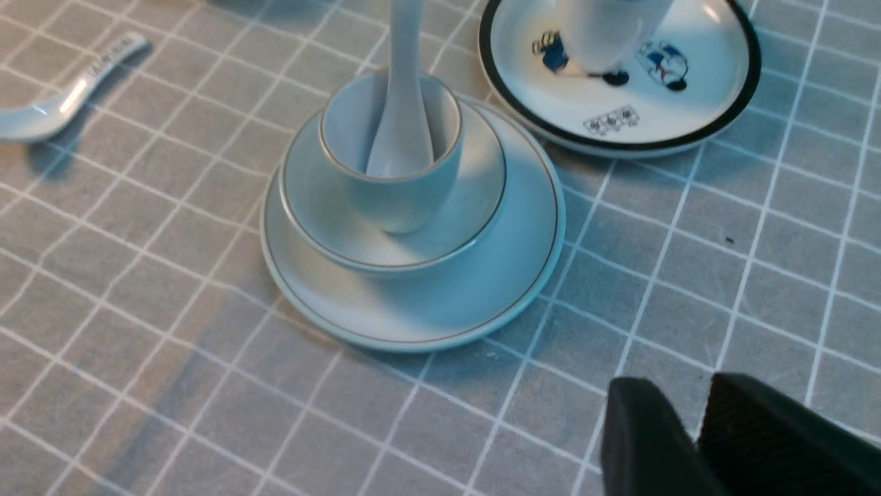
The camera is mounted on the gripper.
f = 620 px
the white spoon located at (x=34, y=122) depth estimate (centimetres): 42.4
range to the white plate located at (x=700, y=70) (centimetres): 44.0
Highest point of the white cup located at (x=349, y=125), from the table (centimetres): 9.1
